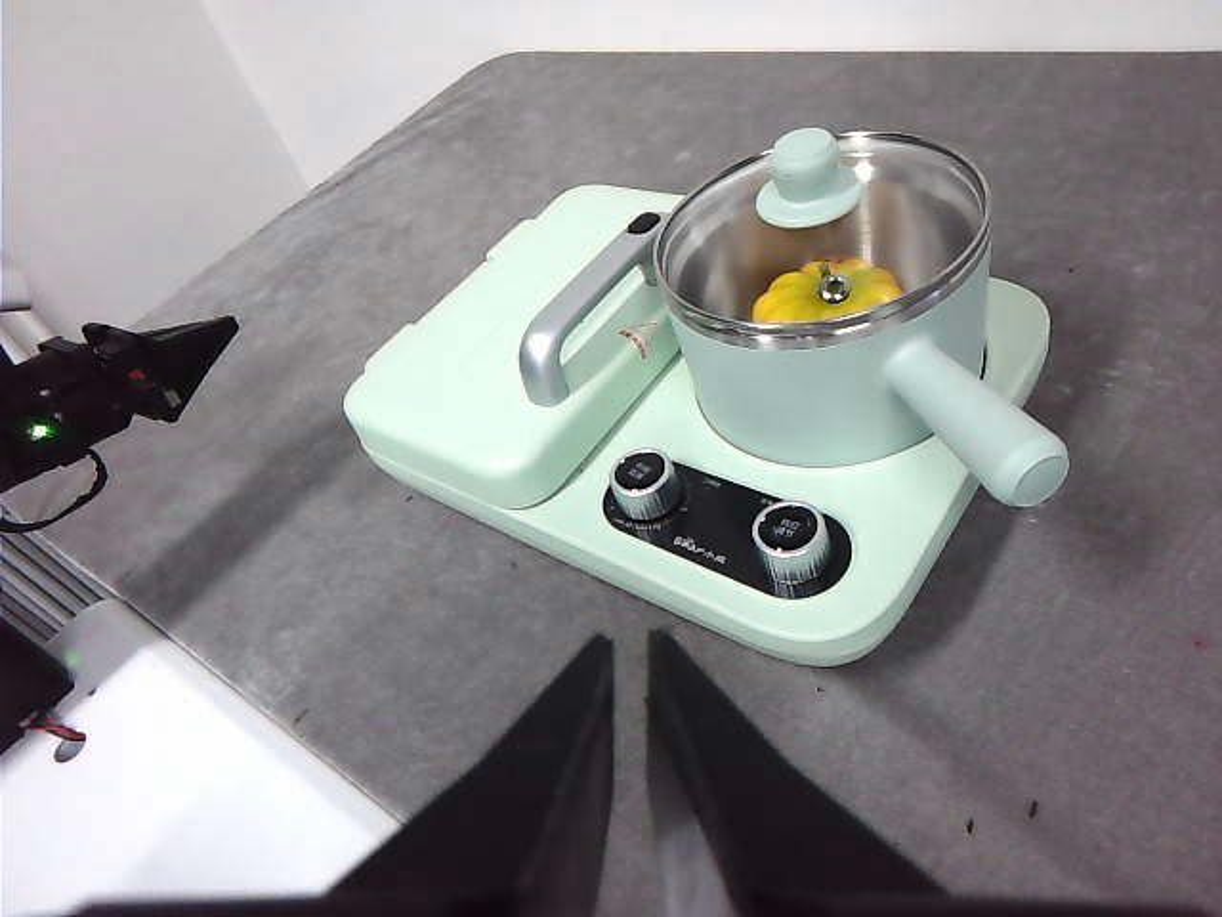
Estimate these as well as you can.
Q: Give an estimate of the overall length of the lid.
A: 15.6 cm
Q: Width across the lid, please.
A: 10.0 cm
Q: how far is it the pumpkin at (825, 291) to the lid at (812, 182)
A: 5.3 cm
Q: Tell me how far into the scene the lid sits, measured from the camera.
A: 38.7 cm
